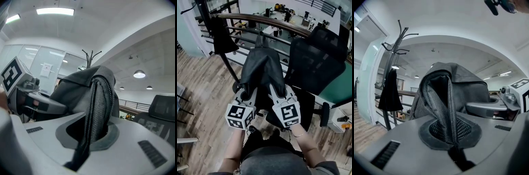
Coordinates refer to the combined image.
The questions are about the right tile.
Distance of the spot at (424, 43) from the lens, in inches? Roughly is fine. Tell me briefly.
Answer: The depth of the spot at (424, 43) is 86 in.
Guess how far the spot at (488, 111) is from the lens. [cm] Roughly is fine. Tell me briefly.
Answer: Measured from the camera, the spot at (488, 111) is 7 cm away.
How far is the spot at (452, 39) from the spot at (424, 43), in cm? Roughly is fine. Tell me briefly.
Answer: Going straight from the spot at (452, 39) to the spot at (424, 43) covers 215 cm.
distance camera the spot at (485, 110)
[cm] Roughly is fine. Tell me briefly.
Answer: Seen from the camera, the spot at (485, 110) lies at a depth of 8 cm.
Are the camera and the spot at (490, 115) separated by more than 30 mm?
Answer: Yes.
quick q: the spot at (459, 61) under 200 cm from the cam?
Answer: No.
